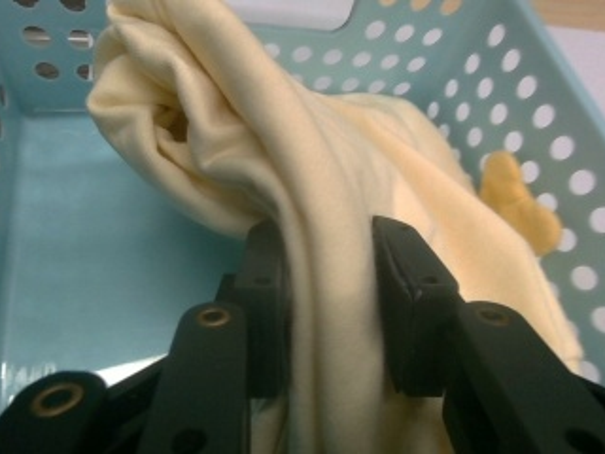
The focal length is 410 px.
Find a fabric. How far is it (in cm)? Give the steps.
Position in the image: (505, 193)
Endpoints: (486, 161), (550, 250)
Size in pixels = sqrt((550 - 486)^2 + (250 - 161)^2) = 110 px
Actual size: about 4.6 cm
Distance = focal length * actual size / size in pixels = 410 * 4.6 / 110 = 17.1 cm
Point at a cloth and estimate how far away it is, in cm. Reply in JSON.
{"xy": [258, 148], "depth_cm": 9.4}
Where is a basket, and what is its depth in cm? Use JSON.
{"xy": [48, 277], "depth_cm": 14.6}
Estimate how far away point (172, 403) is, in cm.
5.3
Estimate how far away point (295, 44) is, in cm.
17.7
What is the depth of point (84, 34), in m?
0.152
